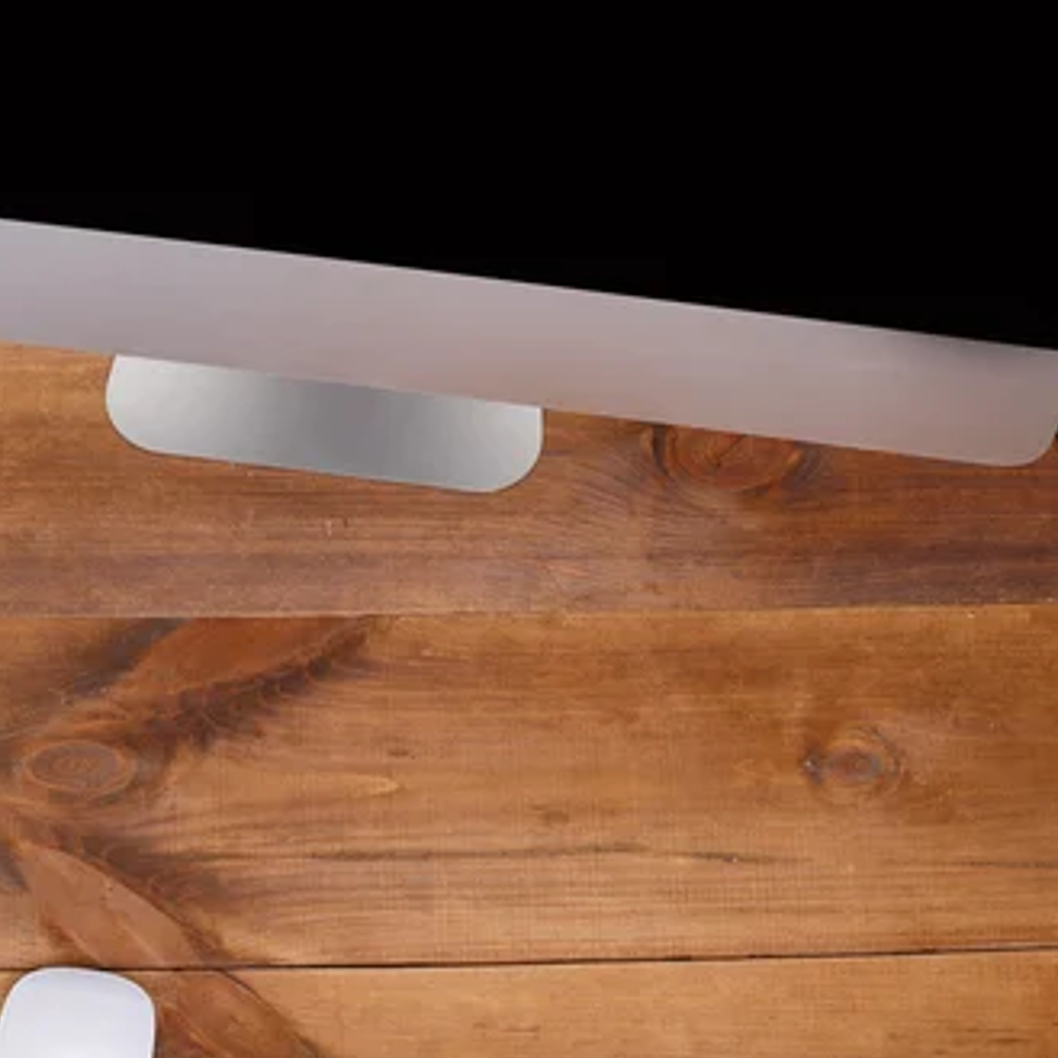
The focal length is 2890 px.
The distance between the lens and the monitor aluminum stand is 120 cm.
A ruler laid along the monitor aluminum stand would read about 18 cm.
